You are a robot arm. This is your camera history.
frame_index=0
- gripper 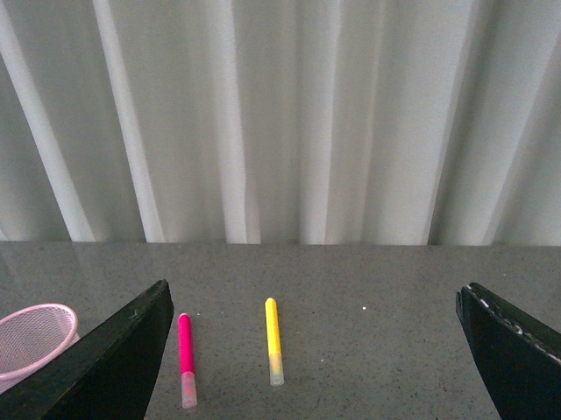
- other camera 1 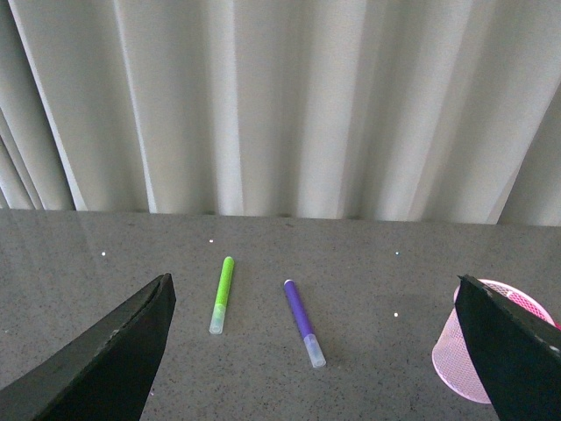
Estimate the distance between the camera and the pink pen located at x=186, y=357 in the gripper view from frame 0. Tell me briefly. 418 mm or so.
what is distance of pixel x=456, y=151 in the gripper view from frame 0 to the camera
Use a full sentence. The camera is 594 mm from pixel x=456, y=151 in the gripper view from frame 0.
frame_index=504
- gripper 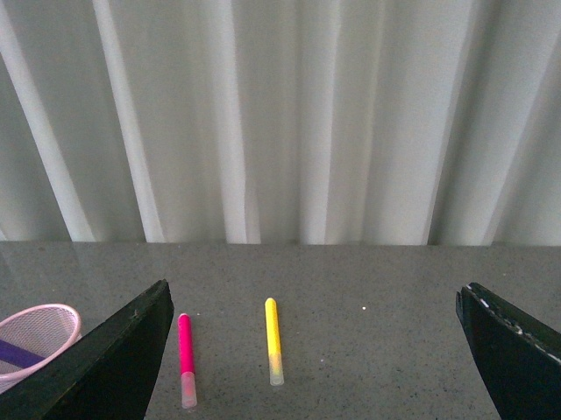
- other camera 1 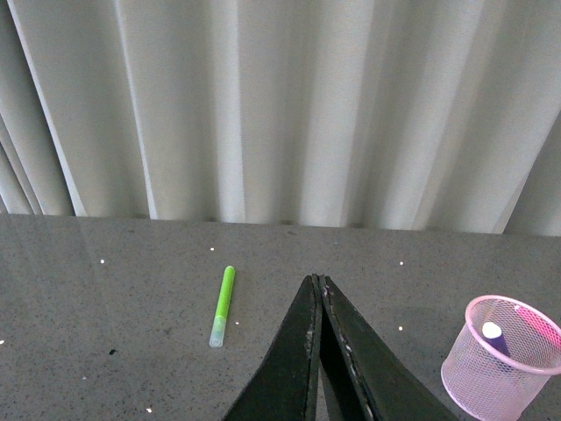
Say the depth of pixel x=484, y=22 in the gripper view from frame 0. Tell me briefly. The depth is 483 mm.
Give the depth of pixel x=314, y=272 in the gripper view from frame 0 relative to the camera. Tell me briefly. It's roughly 585 mm from the lens.
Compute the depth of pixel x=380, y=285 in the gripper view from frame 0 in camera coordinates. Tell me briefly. Close to 550 mm.
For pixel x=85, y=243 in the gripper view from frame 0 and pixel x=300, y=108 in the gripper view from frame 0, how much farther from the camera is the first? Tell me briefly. By about 101 mm.
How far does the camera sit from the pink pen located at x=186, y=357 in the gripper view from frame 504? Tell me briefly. Depth: 421 mm.
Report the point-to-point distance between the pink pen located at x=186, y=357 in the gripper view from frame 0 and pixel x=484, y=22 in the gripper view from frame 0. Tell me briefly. Just about 599 mm.
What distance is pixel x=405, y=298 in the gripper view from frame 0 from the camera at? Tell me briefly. Estimated at 521 mm.
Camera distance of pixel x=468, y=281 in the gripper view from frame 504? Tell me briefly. Roughly 558 mm.
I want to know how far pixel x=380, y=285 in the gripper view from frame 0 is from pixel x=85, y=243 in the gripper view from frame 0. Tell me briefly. Roughly 548 mm in a straight line.
